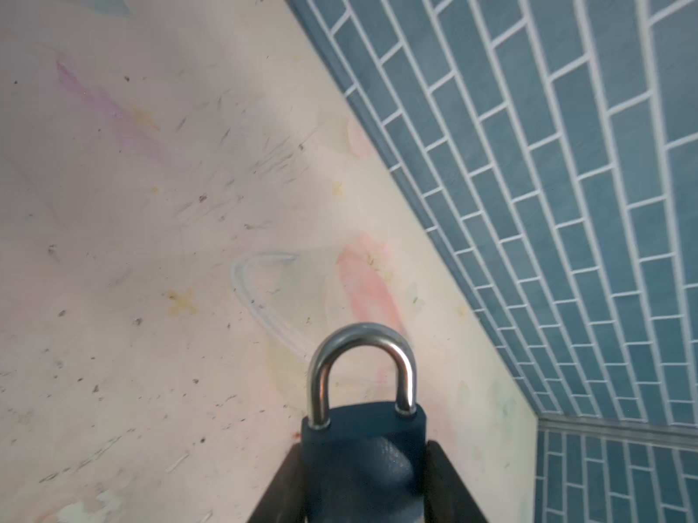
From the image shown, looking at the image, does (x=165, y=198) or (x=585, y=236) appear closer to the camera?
(x=165, y=198)

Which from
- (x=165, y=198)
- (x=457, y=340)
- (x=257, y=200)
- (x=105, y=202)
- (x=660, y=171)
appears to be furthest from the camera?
(x=457, y=340)

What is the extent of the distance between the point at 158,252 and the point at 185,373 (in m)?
0.09

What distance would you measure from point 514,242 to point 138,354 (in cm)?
51.5

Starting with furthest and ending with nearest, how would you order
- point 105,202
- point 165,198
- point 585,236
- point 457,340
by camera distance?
point 457,340, point 585,236, point 165,198, point 105,202

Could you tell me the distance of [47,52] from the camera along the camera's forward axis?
214mm

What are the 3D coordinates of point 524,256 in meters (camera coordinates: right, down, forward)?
(0.303, -0.006, 0.491)

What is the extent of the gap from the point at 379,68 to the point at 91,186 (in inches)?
14.13

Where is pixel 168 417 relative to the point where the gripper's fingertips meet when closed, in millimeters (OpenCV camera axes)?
(-131, 45, 116)

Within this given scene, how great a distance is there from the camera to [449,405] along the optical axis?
45.5 centimetres

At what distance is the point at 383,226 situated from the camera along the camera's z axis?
1.404ft

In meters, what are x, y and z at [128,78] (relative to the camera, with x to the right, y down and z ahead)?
(-0.167, -0.129, 0.243)

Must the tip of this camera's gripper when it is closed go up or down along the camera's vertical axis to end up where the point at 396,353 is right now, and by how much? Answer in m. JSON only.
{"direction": "up", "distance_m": 0.033}

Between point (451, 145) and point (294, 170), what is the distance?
24.2 cm

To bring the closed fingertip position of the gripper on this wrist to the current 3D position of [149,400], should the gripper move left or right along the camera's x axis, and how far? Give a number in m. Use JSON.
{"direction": "left", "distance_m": 0.140}

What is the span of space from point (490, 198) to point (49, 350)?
507 millimetres

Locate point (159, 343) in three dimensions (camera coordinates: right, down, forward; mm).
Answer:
(-135, 55, 214)

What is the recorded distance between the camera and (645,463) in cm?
58.7

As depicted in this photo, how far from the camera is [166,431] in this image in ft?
0.67

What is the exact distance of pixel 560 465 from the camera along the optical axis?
0.68 m

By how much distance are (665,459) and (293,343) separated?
0.86 meters

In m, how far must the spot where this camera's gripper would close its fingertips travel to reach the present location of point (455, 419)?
0.45

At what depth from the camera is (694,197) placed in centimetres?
34.1

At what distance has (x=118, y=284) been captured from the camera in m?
0.21

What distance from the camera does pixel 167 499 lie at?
194mm

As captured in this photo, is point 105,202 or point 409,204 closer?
point 105,202

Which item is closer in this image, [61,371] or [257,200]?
[61,371]
